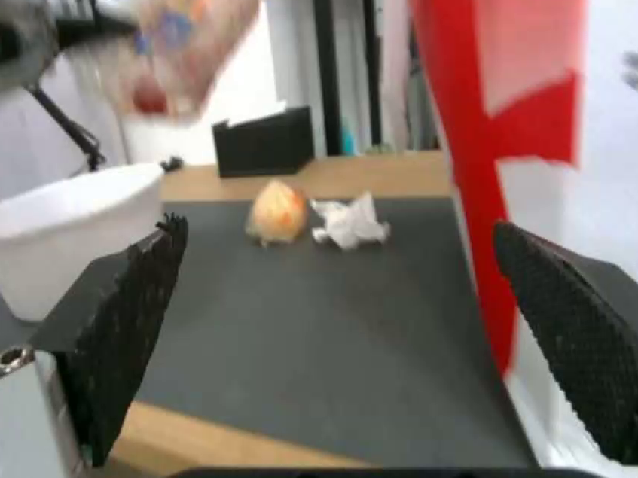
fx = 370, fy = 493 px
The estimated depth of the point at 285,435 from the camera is 10 in.
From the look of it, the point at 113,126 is 45 in from the camera.
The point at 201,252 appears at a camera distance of 21 in.
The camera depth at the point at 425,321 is 13 in.
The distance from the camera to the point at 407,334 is 12 in.
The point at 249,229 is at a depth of 20 in.
